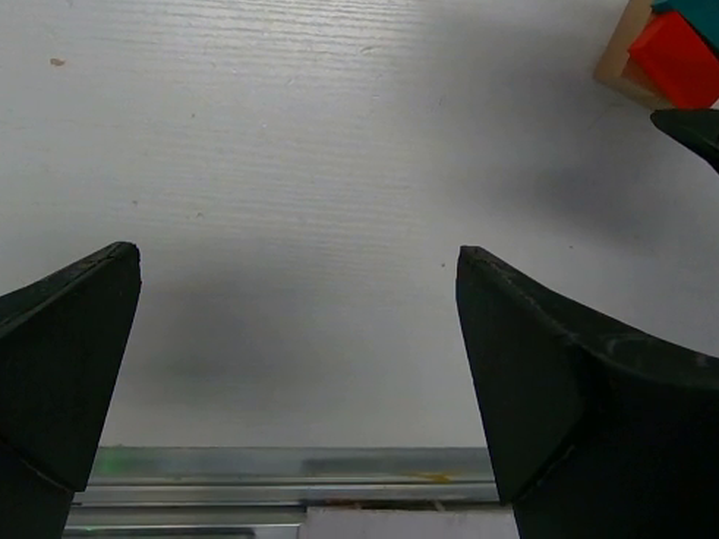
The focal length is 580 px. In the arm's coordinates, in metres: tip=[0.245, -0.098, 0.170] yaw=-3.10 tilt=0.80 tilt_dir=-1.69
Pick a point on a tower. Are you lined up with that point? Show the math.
Tower: at (678, 56)
Going straight down, the gripper lands at: (260, 196)
Gap right in the image: about 0.207 m
Gap up in the image: about 0.071 m
Image right, in the arm's axes = (cos(yaw), sin(yaw)) = (cos(-3.10), sin(-3.10)) = (-0.999, -0.042)
Image up, in the arm's axes = (-sin(yaw), cos(yaw)) = (0.042, -0.999)
Move = gap right * image right + gap up * image up = 0.207 * (-0.999, -0.042) + 0.071 * (0.042, -0.999) = (-0.204, -0.080) m
Target = tip + move = (0.245, -0.098) + (-0.204, -0.080) = (0.041, -0.178) m
Distance to move = sqrt((-0.204)^2 + (-0.080)^2) = 0.219 m
Lined up (within 0.02 m)? 0.219 >= 0.02, so no
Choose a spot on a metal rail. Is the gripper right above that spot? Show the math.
Metal rail: at (299, 470)
Going straight down, the gripper lands at: (260, 196)
Gap right in the image: about 0.021 m
Gap up in the image: about -0.163 m
Image right, in the arm's axes = (cos(yaw), sin(yaw)) = (cos(-3.10), sin(-3.10)) = (-0.999, -0.042)
Image up, in the arm's axes = (-sin(yaw), cos(yaw)) = (0.042, -0.999)
Move = gap right * image right + gap up * image up = 0.021 * (-0.999, -0.042) + (-0.163) * (0.042, -0.999) = (-0.028, 0.162) m
Target = tip + move = (0.245, -0.098) + (-0.028, 0.162) = (0.217, 0.064) m
Distance to move = sqrt((-0.028)^2 + 0.162^2) = 0.164 m
Lined up (within 0.02 m)? 0.164 >= 0.02, so no
